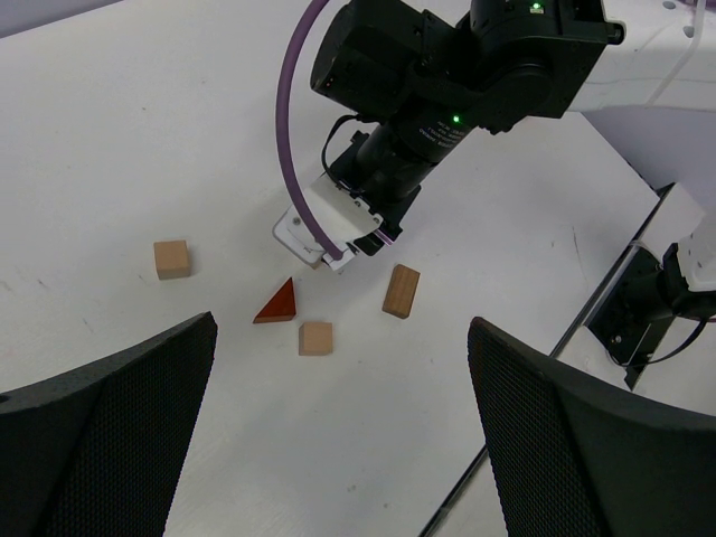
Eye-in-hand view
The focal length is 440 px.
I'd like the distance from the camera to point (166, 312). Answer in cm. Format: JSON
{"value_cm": 43.8}

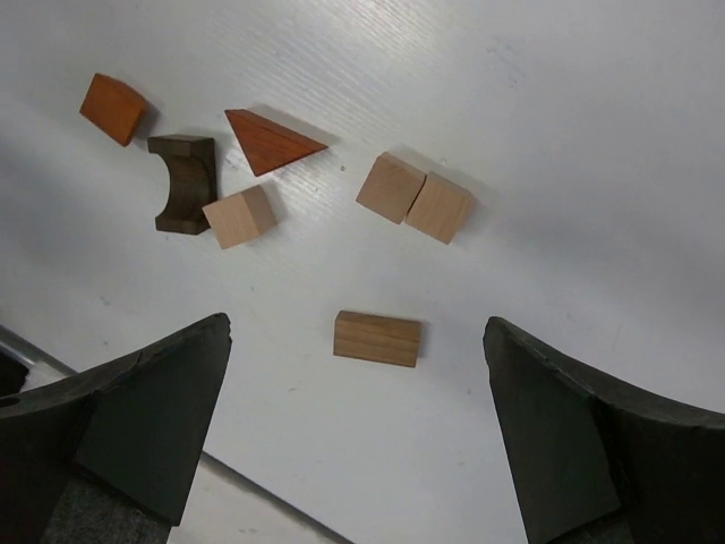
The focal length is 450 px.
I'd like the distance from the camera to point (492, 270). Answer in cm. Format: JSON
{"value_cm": 29.4}

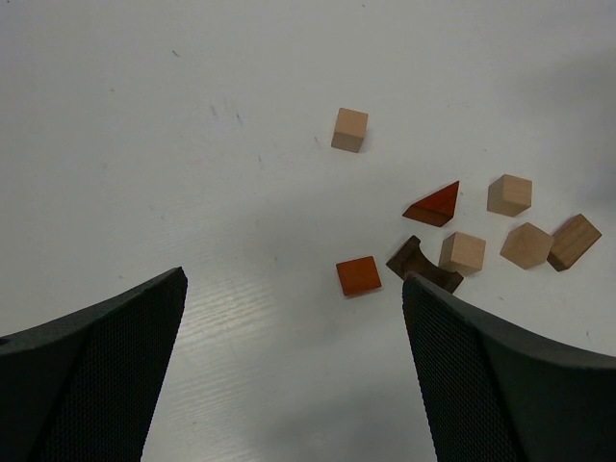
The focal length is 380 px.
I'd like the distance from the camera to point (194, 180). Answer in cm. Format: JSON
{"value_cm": 37.5}

